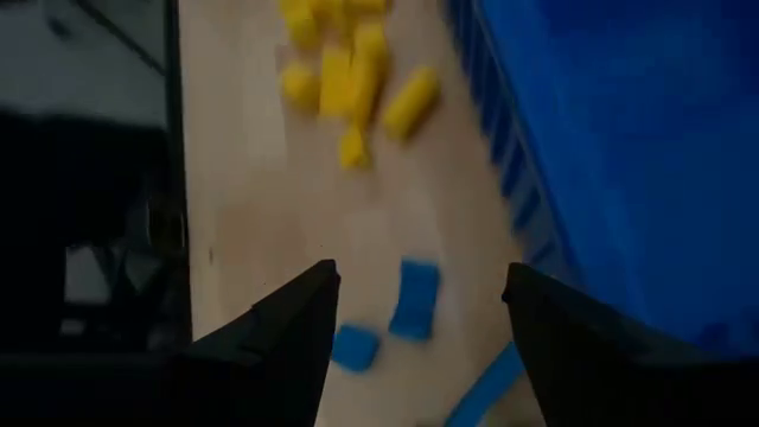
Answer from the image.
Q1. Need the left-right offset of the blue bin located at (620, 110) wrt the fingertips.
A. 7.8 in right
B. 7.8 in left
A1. A

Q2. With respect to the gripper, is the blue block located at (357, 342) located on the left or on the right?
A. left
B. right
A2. A

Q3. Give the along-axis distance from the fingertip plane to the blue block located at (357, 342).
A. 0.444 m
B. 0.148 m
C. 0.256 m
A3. B

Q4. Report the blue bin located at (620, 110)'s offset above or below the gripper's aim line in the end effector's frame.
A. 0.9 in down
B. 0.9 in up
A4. B

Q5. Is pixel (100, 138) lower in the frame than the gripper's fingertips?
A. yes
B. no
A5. B

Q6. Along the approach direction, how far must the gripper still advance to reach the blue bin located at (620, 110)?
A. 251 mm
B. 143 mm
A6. A

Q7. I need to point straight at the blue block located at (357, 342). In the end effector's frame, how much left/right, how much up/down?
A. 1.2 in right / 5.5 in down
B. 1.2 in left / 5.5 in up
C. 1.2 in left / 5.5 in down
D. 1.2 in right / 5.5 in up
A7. C

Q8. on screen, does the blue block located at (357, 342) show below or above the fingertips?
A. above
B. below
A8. B

